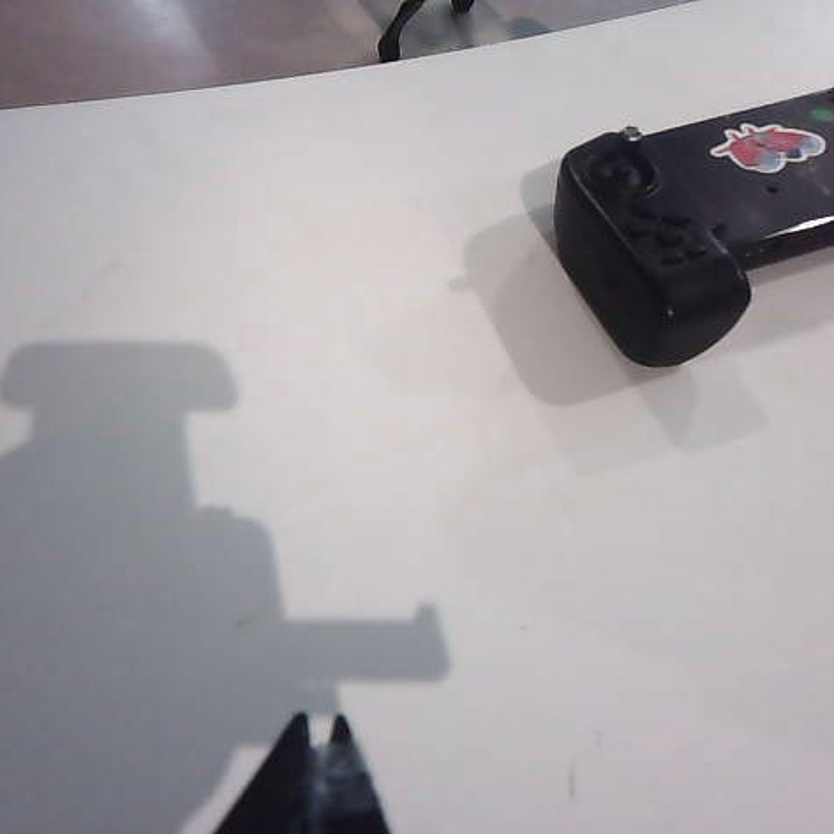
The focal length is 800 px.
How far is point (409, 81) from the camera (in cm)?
44.3
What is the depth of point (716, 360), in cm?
32.8
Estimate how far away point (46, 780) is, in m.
0.24
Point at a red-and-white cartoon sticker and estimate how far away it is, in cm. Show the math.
Pixel: (757, 148)
Endpoints: (725, 141), (817, 156)
Span in pixels = √((817 − 725)² + (156 − 141)²) = 93 px
Real span ≈ 4.0 cm
Depth = focal length × real span ÷ span in pixels = 800 × 4.0 ÷ 93 = 34.4 cm
